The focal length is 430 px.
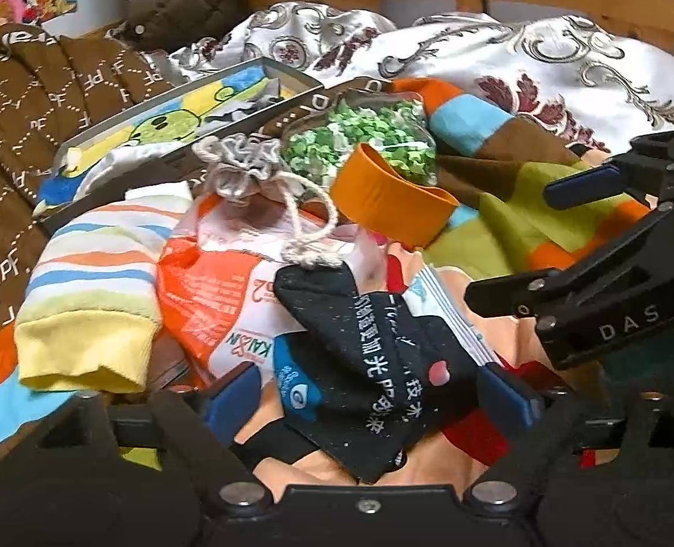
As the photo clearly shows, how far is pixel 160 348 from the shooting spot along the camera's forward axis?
25.5 centimetres

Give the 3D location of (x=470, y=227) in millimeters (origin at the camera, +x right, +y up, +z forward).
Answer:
(103, 36, 325)

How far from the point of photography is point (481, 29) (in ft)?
1.405

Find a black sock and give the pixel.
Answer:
[364, 346]

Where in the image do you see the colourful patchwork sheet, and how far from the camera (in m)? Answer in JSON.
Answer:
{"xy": [513, 214], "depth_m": 0.306}

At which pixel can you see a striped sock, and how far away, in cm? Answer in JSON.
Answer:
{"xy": [95, 284], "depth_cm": 23.5}

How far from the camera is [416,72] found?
1.470 ft

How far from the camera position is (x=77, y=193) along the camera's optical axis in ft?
1.352

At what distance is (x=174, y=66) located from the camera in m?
0.762

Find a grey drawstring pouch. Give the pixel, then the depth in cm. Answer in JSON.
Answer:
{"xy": [244, 174], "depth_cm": 26.9}

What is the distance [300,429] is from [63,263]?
0.618 ft

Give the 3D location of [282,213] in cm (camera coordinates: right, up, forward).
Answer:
(-3.8, 4.1, 29.8)

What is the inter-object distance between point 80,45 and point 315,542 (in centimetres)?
83.9

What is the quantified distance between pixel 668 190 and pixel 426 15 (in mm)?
563

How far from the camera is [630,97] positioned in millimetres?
339

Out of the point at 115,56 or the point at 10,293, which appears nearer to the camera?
the point at 10,293

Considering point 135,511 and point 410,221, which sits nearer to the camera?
point 135,511

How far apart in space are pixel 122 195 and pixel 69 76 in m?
0.370

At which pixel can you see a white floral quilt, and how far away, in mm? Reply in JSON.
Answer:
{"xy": [565, 65], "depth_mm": 369}

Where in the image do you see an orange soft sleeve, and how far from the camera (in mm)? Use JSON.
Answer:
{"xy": [393, 197], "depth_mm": 281}

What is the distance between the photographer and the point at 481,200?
12.92 inches

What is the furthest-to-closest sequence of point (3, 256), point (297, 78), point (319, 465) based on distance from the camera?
1. point (297, 78)
2. point (3, 256)
3. point (319, 465)

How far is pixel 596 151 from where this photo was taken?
0.332 metres
